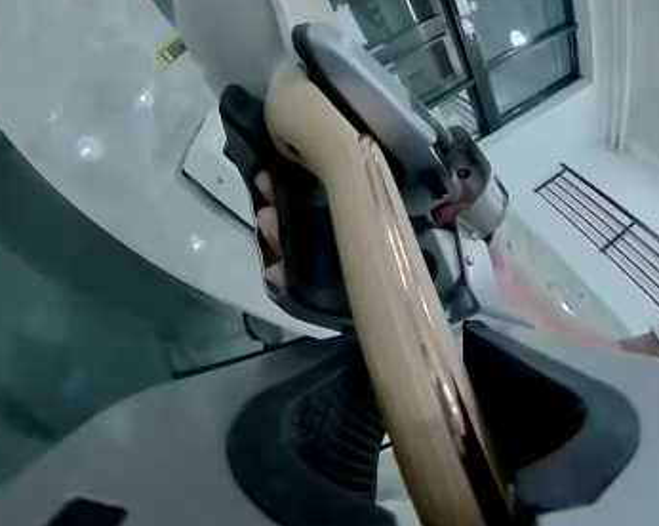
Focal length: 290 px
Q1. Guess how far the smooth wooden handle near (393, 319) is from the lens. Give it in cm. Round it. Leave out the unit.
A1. 8

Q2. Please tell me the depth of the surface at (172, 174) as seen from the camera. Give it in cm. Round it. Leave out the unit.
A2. 49

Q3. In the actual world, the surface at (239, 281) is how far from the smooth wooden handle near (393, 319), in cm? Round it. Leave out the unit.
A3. 48

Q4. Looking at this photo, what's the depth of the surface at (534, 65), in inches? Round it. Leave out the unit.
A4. 103

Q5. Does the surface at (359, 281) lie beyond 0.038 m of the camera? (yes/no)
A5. Yes.

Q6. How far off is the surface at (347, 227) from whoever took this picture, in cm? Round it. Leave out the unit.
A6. 9

